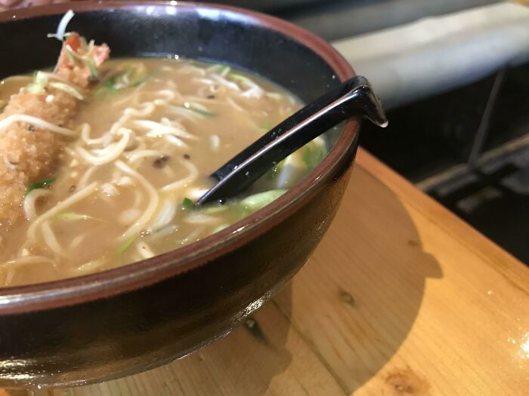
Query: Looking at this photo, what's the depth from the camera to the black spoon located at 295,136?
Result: Estimated at 0.353 m.
